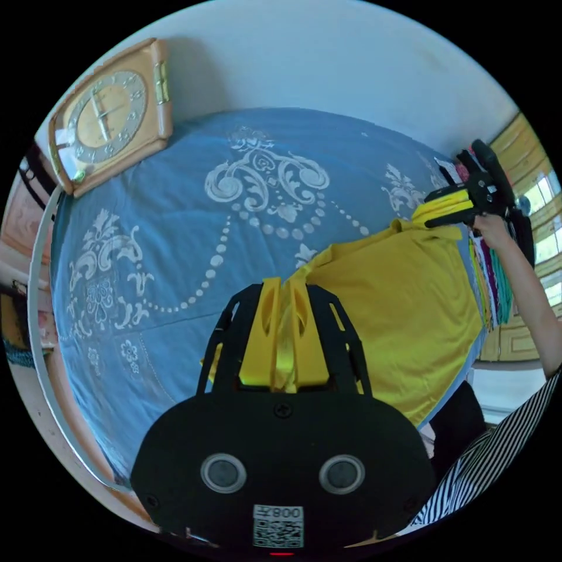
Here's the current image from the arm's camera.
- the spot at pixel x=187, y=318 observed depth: 289 mm.
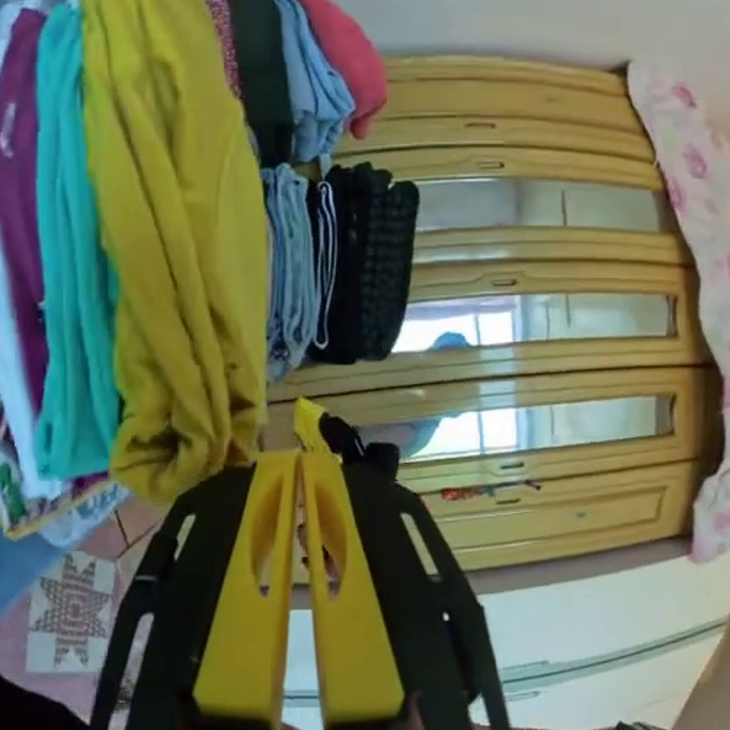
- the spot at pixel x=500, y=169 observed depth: 1808 mm.
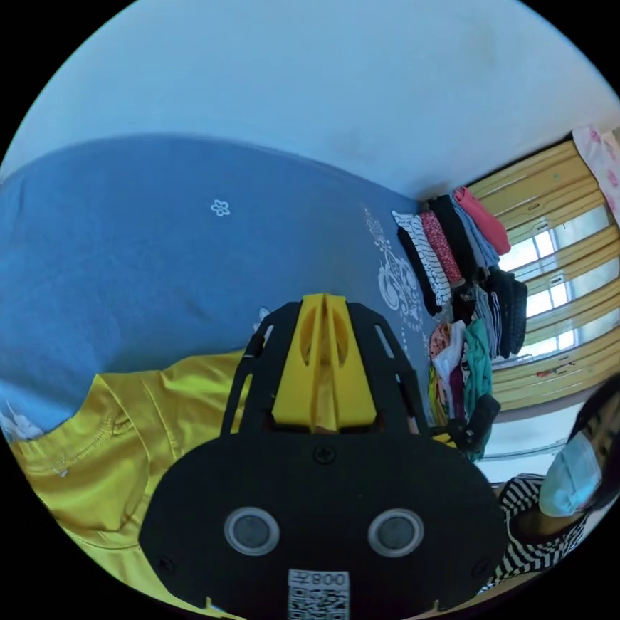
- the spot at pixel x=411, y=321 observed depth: 596 mm.
